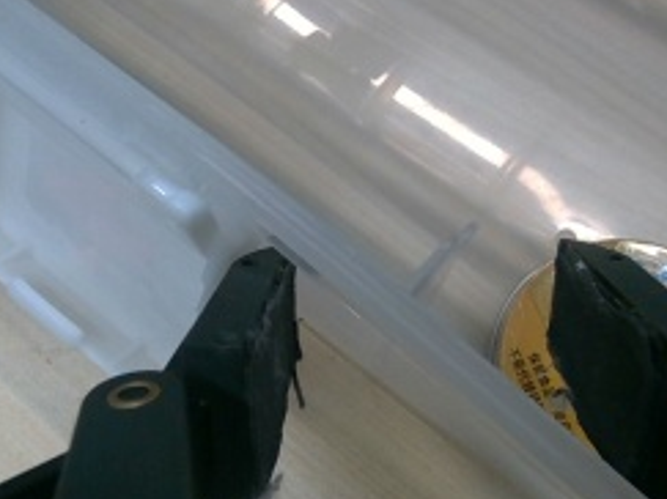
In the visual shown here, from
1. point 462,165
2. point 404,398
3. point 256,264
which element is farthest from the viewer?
point 462,165

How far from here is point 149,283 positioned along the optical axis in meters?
0.185

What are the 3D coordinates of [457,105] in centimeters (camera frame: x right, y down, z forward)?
(4.2, -4.9, 20.0)

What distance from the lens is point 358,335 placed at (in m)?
0.179

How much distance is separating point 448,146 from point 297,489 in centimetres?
11.5

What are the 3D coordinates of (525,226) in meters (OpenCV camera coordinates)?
(0.061, -0.007, 0.186)

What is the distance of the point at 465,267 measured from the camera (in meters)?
0.183

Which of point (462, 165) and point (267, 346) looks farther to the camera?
point (462, 165)

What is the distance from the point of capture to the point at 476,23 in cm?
20.9

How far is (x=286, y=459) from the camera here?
0.170 m

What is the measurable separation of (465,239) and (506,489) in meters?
0.074

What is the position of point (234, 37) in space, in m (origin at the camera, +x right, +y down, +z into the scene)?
(-0.034, -0.074, 0.211)

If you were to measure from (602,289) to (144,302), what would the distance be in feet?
0.455

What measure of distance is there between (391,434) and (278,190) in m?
0.081

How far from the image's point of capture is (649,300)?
0.254ft

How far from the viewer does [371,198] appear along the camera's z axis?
0.627 ft

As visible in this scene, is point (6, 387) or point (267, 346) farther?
point (6, 387)

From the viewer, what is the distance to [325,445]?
0.558 ft

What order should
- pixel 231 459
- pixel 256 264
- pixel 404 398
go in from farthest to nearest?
pixel 404 398
pixel 256 264
pixel 231 459

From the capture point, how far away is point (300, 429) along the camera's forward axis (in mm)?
172

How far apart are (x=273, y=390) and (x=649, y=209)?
15.5 centimetres
